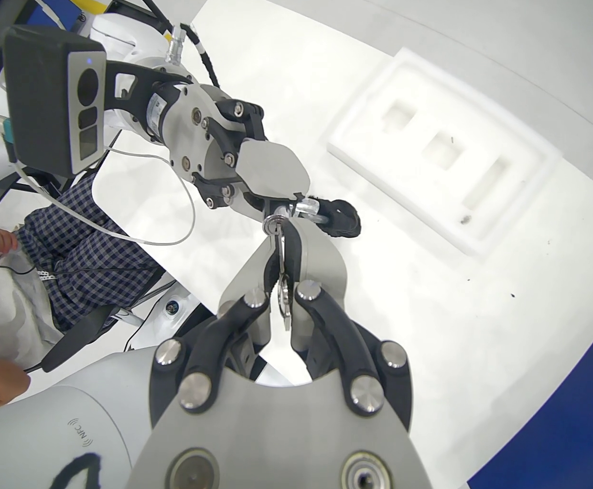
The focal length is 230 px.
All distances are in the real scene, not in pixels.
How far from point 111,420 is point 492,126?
0.697 metres

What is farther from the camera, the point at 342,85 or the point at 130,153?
the point at 130,153

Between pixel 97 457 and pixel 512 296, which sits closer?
pixel 97 457

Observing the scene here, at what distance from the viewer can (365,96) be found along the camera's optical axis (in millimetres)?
374

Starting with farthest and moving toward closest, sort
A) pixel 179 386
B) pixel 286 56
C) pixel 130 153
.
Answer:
pixel 130 153, pixel 286 56, pixel 179 386

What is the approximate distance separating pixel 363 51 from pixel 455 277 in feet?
1.464

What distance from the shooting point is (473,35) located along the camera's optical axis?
892mm

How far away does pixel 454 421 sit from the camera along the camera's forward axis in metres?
0.386

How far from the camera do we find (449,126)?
0.357 metres

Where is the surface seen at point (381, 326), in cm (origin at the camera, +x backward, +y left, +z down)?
(-41.0, -14.8, 14.6)

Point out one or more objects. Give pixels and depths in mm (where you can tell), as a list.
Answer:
- flat metal key (281,263): 117 mm
- white foam tray (445,173): 362 mm
- keyhole (274,225)

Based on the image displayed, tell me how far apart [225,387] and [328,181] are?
0.403 metres

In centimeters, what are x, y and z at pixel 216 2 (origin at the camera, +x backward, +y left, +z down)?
(-46.0, 18.1, -54.9)

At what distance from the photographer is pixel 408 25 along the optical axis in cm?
94.7

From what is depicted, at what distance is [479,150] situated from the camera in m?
0.350

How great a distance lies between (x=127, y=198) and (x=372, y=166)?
1.745 feet

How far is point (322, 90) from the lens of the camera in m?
0.424

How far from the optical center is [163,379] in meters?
0.063
